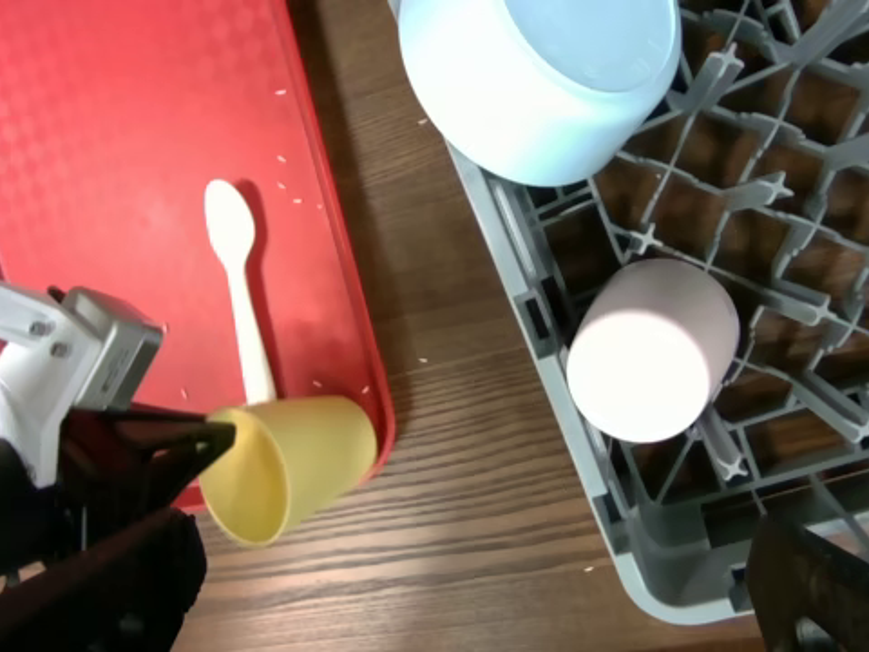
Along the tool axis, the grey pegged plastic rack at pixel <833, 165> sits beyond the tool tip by 22.3 cm.
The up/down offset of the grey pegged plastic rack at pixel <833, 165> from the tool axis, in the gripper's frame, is 2.3 cm up.
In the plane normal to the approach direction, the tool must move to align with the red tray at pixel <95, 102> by 25.5 cm left and 4.5 cm up.
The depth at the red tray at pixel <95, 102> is 39.3 cm.
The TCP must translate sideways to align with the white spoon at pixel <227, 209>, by 15.5 cm left.
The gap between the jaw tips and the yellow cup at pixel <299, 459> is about 22.6 cm.
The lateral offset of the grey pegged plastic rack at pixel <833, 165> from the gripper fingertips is 17.8 cm right.
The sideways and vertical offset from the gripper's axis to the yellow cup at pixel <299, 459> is 8.8 cm left and 11.6 cm down.
